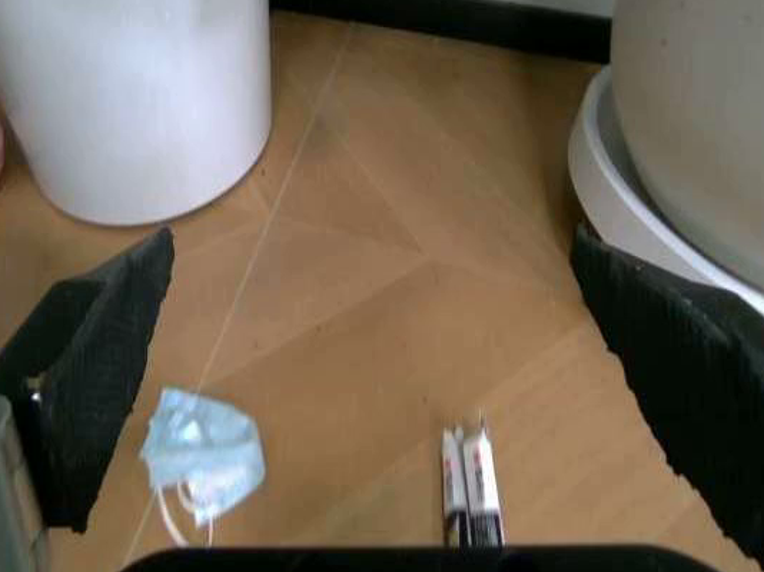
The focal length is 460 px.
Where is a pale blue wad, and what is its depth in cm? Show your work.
Position in the image: (205, 455)
Endpoints: (148, 473), (261, 445)
Size in pixels = √((261 − 148)² + (473 − 445)²) = 116 px
Actual size ≈ 10.7 cm
Distance from the camera = focal length × actual size ÷ size in pixels = 460 × 10.7 ÷ 116 = 42.4 cm
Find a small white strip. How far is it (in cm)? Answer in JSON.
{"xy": [471, 488], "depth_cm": 37.4}
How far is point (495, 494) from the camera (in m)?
0.36
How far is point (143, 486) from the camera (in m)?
0.40
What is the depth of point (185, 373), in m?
0.47
